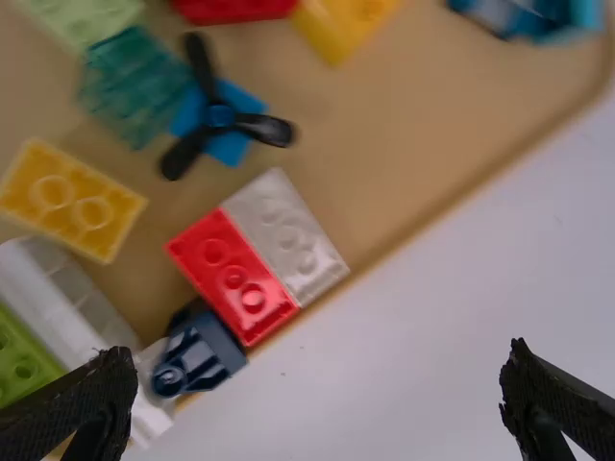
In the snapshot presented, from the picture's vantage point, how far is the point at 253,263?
0.602 ft

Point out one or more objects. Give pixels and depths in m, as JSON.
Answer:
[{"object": "yellow brick", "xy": [72, 201], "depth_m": 0.154}]

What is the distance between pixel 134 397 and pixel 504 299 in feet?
0.733

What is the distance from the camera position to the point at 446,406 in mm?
241

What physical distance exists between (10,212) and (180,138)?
73mm

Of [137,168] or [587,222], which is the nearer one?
[137,168]

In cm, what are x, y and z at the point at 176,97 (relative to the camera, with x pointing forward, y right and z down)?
(16.1, -6.0, -5.9)

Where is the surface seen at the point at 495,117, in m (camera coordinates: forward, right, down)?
(0.220, 0.106, -0.069)

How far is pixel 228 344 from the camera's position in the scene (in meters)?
0.169

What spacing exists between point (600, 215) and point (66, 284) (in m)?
0.316

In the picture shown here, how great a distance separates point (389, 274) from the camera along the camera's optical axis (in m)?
0.218

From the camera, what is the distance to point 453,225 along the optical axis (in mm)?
225

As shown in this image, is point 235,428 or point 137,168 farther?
point 235,428

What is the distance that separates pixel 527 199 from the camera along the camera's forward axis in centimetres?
23.5

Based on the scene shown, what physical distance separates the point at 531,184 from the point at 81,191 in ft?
0.812

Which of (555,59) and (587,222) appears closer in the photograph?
(555,59)

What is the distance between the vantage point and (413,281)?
0.730 ft

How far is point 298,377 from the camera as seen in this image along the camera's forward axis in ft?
0.695
